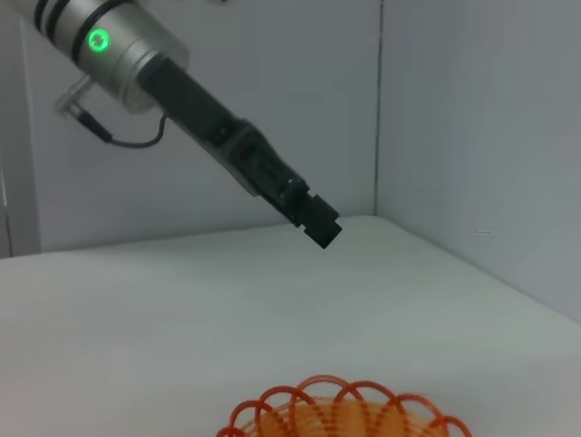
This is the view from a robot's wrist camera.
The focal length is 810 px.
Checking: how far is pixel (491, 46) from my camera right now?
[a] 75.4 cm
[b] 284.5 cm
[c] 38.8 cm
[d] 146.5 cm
[a]
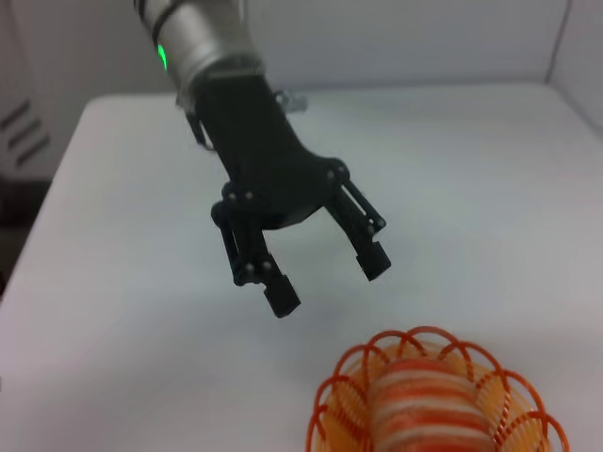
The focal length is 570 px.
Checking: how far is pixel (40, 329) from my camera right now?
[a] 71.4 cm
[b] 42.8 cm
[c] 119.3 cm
[b]
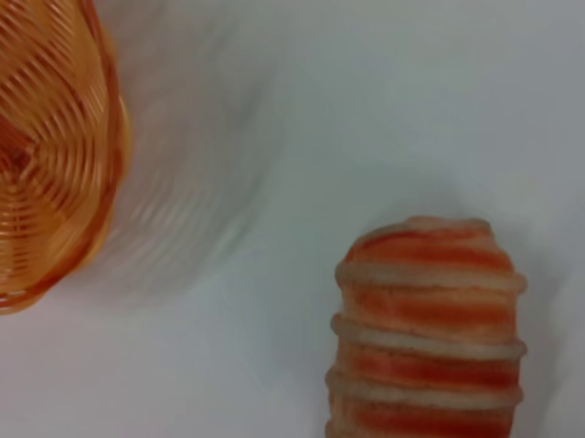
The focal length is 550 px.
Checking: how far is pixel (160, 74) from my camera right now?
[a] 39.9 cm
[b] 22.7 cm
[b]
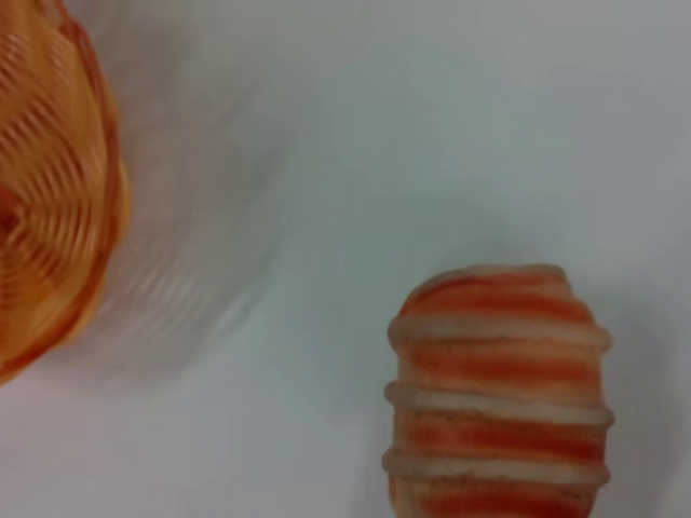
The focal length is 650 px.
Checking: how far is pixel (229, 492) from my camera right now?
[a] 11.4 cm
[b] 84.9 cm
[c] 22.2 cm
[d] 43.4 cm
[c]
